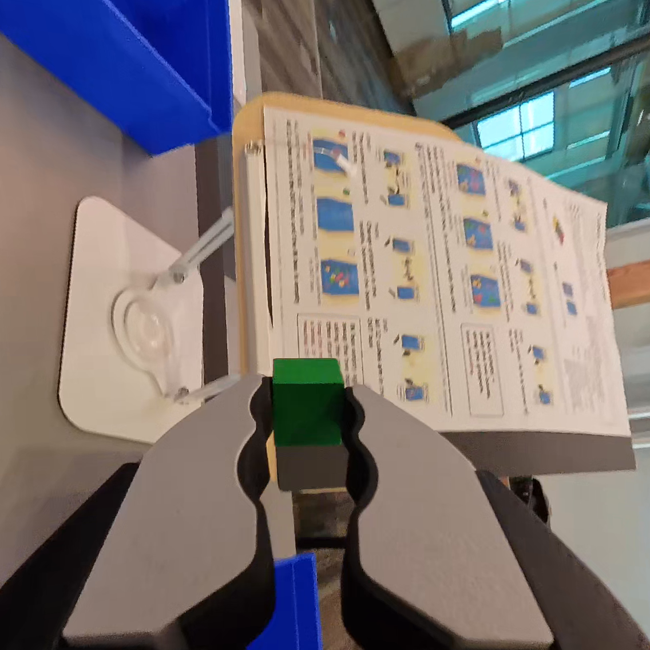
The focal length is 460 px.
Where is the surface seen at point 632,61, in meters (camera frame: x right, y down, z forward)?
(2.793, -2.292, 4.892)

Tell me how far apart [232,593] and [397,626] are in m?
0.025

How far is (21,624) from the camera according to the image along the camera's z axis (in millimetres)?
56

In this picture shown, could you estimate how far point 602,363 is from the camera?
0.516m

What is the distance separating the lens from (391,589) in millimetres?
64

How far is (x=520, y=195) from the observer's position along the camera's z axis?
51.4cm

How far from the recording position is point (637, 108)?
16.672 ft

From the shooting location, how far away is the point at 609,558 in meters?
3.669

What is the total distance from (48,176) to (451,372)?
386 millimetres

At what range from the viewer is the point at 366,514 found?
7.8 centimetres

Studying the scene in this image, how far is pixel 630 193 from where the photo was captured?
510.0 centimetres

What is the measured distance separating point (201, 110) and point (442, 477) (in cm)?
48.6

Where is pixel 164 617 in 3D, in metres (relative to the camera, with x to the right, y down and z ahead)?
(-0.023, 0.042, 0.058)

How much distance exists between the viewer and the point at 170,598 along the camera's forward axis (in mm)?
61

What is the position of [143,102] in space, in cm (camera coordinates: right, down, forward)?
(-17.6, -20.4, 48.8)
